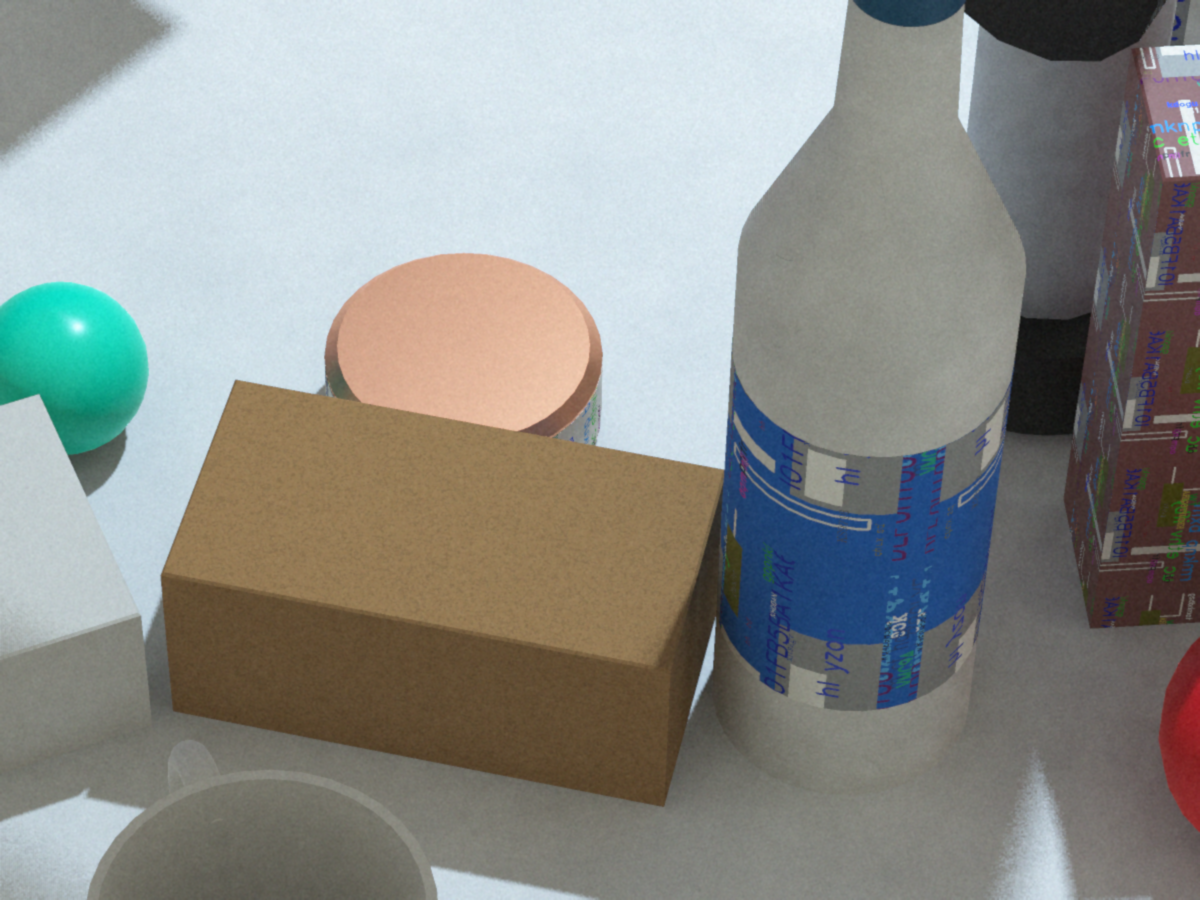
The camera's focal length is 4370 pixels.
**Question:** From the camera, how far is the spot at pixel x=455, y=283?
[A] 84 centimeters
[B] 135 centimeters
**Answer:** B

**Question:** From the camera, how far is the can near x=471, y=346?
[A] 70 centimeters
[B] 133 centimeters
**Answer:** B

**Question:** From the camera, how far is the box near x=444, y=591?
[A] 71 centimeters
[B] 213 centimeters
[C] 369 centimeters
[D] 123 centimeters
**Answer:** D

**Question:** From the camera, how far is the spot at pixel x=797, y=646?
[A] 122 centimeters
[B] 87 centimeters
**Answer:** A

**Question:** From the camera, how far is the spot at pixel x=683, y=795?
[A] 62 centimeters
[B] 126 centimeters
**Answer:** B

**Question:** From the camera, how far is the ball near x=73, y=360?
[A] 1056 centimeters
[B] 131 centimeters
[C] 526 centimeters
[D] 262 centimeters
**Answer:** B

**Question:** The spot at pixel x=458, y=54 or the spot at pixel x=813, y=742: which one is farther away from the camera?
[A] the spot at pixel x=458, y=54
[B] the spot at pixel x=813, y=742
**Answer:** A

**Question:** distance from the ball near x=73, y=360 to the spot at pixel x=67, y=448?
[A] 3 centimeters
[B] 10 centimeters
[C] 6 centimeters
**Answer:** A

